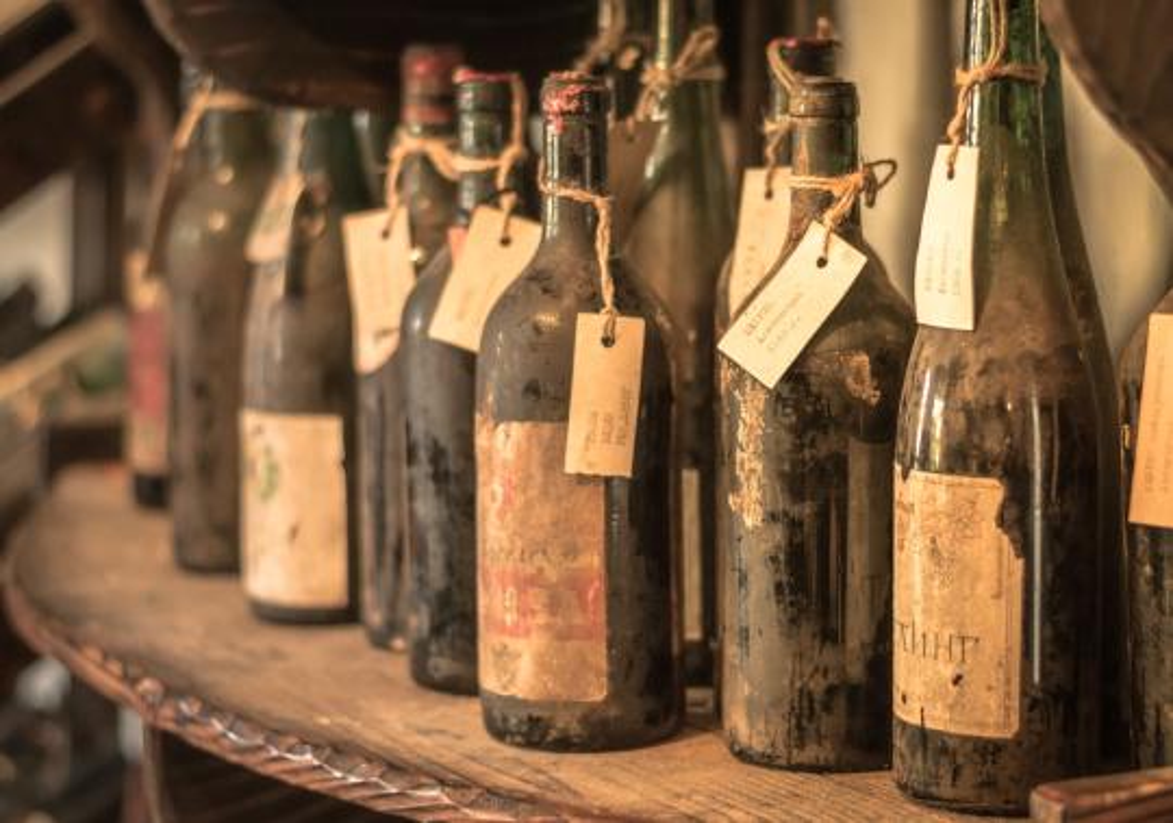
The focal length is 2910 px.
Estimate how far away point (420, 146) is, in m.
1.36
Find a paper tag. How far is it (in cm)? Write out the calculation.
Location: (948, 244)
Edges: (941, 326), (959, 148)
Size in the image = sqrt((959 - 941)^2 + (326 - 148)^2) = 179 px
Actual size ≈ 6.8 cm
Distance from the camera = focal length * actual size / size in the image = 2910 * 6.8 / 179 = 110.5 cm
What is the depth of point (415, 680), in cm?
132.2
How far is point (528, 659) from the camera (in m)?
1.20
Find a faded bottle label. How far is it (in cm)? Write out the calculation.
Location: (539, 567)
Edges: (524, 422), (552, 700)
Size in the image = sqrt((552 - 524)^2 + (700 - 422)^2) = 279 px
Actual size ≈ 11.5 cm
Distance from the camera = focal length * actual size / size in the image = 2910 * 11.5 / 279 = 119.9 cm
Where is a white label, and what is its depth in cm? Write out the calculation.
Location: (294, 509)
Edges: (287, 415), (300, 606)
Size in the image = sqrt((300 - 287)^2 + (606 - 415)^2) = 191 px
Actual size ≈ 9.6 cm
Distance from the camera = focal length * actual size / size in the image = 2910 * 9.6 / 191 = 146.3 cm
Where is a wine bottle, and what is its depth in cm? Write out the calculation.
Location: (1106, 409)
Edges: (1041, 31), (1126, 754)
Size in the image = sqrt((1126 - 1041)^2 + (754 - 31)^2) = 728 px
Actual size ≈ 30.4 cm
Distance from the camera = focal length * actual size / size in the image = 2910 * 30.4 / 728 = 121.5 cm
